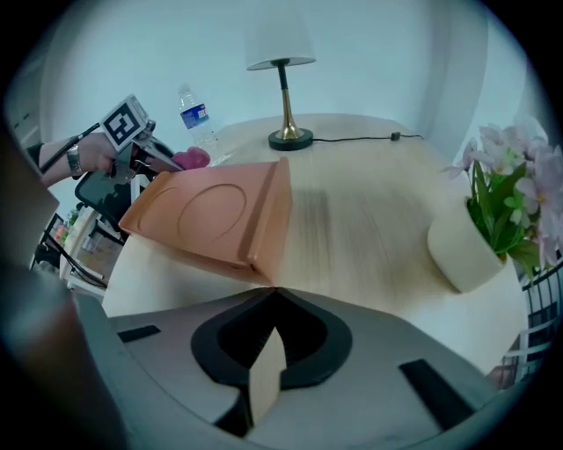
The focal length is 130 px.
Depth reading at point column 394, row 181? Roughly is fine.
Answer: 21 cm
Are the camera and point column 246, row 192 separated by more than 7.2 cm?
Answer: Yes
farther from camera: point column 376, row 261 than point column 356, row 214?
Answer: No
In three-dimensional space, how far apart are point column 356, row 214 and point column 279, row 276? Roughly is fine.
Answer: 14 cm
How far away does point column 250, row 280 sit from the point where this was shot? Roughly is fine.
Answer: 14 cm
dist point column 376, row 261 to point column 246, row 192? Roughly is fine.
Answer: 17 cm
